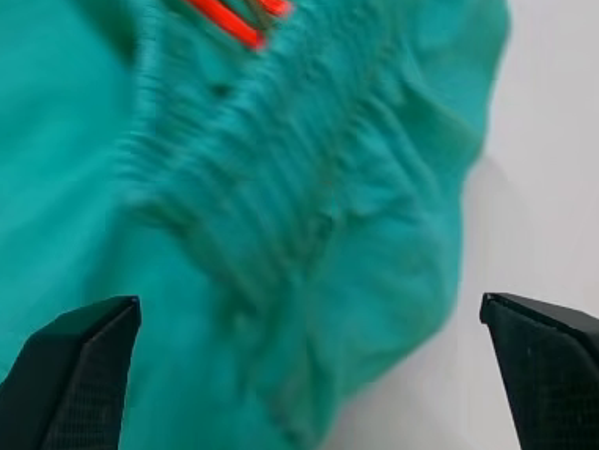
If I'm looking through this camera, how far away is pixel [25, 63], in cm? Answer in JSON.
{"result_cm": 16.6}
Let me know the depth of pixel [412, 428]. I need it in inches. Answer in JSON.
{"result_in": 6.6}
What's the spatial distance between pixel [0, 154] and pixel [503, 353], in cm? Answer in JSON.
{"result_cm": 13.0}
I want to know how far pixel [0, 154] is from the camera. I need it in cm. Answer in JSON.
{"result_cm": 15.7}
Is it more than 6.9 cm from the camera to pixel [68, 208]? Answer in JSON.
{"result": true}
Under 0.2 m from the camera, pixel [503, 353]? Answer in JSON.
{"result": true}
